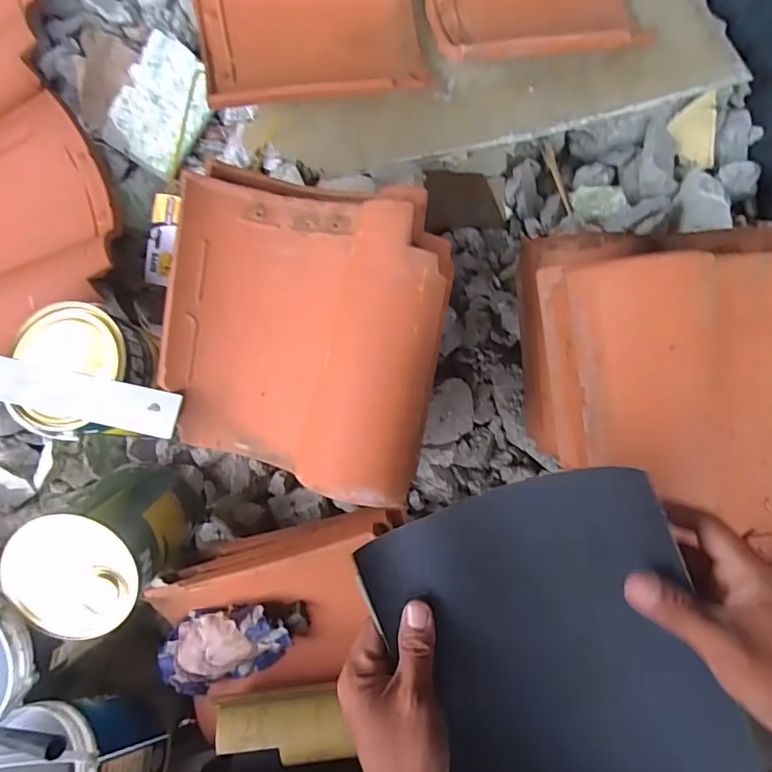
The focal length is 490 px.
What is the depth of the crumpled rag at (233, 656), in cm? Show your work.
Opposite edges: (159, 671), (282, 620)
Physical size ≈ 17.9 cm
Apparent size = √((282 - 159)² + (671 - 620)²) = 133 px
Depth = focal length · physical size / apparent size = 490 · 17.9 / 133 = 65.9 cm
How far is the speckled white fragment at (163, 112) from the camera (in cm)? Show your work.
Opposite edges: (193, 53), (130, 159)
Physical size ≈ 19.9 cm
Apparent size = √((193 - 130)² + (159 - 53)²) = 123 px
Depth = focal length · physical size / apparent size = 490 · 19.9 / 123 = 79.3 cm
